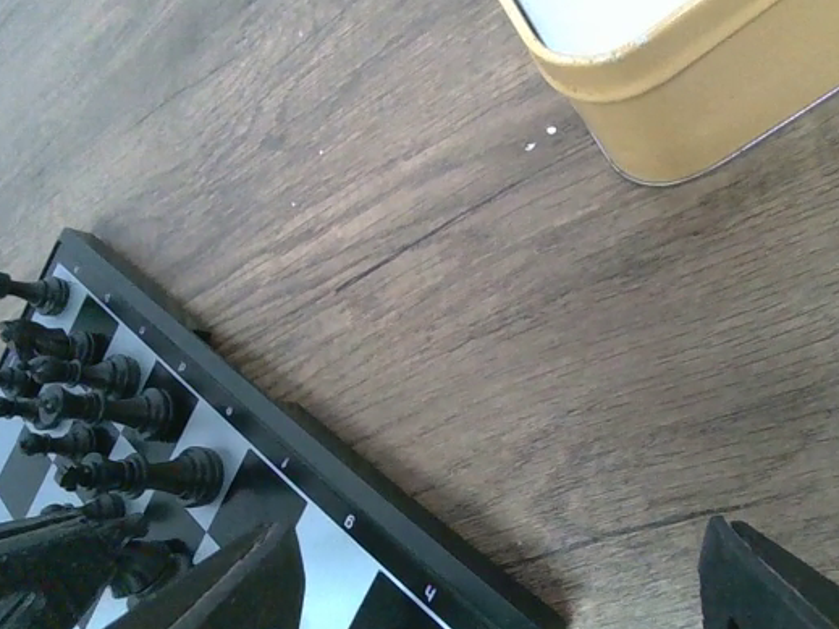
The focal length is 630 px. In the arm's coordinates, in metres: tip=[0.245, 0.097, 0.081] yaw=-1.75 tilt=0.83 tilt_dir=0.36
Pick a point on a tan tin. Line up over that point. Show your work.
Tan tin: pixel (789, 25)
Spot straight below the gripper: (640, 537)
Offset right in the image ≈ 0.048 m
Offset up in the image ≈ 0.101 m
Image right, in the arm's axes = (cos(yaw), sin(yaw)) = (cos(-1.75), sin(-1.75)) = (-0.178, -0.984)
Image up, in the arm's axes = (-sin(yaw), cos(yaw)) = (0.984, -0.178)
Move = offset right × image right + offset up × image up = 0.048 × (-0.178, -0.984) + 0.101 × (0.984, -0.178) = (0.091, -0.065) m
Goal = tip + move = (0.245, 0.097) + (0.091, -0.065) = (0.336, 0.032) m
Distance to move = √(0.091² + (-0.065)²) = 0.112 m
Already lined up (within 0.02 m)? 0.112 ≥ 0.02, so no
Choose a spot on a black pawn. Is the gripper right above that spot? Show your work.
Black pawn: pixel (113, 377)
Spot straight below the gripper: (640, 537)
Offset right in the image ≈ -0.185 m
Offset up in the image ≈ 0.050 m
Image right, in the arm's axes = (cos(yaw), sin(yaw)) = (cos(-1.75), sin(-1.75)) = (-0.178, -0.984)
Image up, in the arm's axes = (-sin(yaw), cos(yaw)) = (0.984, -0.178)
Move = offset right × image right + offset up × image up = -0.185 × (-0.178, -0.984) + 0.050 × (0.984, -0.178) = (0.082, 0.173) m
Goal = tip + move = (0.245, 0.097) + (0.082, 0.173) = (0.327, 0.270) m
Distance to move = √(0.082² + 0.173²) = 0.191 m
Lined up (within 0.02 m)? 0.191 ≥ 0.02, so no
